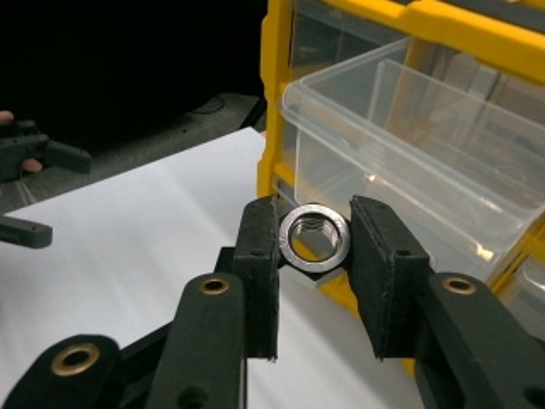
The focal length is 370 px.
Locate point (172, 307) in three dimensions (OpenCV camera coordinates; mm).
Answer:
(-109, 113, 410)

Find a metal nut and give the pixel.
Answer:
[314, 237]

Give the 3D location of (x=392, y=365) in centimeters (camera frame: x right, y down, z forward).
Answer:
(12.2, 16.3, 37.1)

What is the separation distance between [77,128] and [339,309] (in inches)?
51.29

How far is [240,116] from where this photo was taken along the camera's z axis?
1.831 m

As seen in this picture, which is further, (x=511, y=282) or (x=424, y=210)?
(x=511, y=282)

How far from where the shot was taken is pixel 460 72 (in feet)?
0.737

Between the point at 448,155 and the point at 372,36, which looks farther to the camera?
the point at 372,36

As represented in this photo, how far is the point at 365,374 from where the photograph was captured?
36.4 cm

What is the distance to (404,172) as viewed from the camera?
0.141m

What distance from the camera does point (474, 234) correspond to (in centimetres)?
12.7

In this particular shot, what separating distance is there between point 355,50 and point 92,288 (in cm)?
36.9

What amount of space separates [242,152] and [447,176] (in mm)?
513

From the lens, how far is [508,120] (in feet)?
0.572

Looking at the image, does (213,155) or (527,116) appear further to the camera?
(213,155)

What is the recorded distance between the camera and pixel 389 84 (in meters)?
0.216

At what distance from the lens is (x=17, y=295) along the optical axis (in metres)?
0.411
